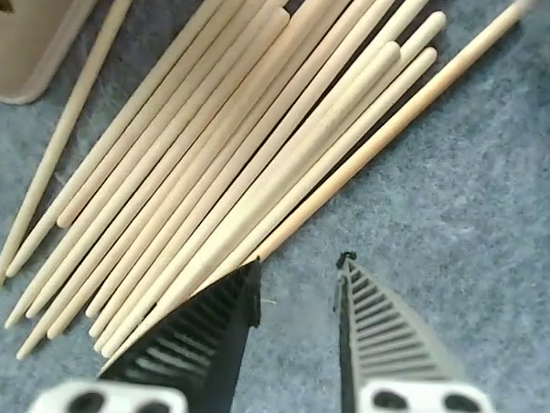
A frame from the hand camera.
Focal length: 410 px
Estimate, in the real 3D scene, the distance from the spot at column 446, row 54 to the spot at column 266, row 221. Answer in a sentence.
The real-world distance between the spot at column 446, row 54 and the spot at column 266, row 221 is approximately 85mm.
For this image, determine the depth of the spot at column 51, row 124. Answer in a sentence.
In camera coordinates, the spot at column 51, row 124 has a depth of 173mm.
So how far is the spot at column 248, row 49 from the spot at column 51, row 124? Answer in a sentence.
Taking depth into account, the spot at column 248, row 49 and the spot at column 51, row 124 are 90mm apart.
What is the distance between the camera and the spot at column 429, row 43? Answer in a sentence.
The range from the camera to the spot at column 429, row 43 is 139mm.
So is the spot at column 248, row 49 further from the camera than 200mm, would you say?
No
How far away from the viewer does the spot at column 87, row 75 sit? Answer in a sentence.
The estimated depth of the spot at column 87, row 75 from the camera is 161mm.
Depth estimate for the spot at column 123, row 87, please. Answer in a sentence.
The spot at column 123, row 87 has a depth from the camera of 163mm.
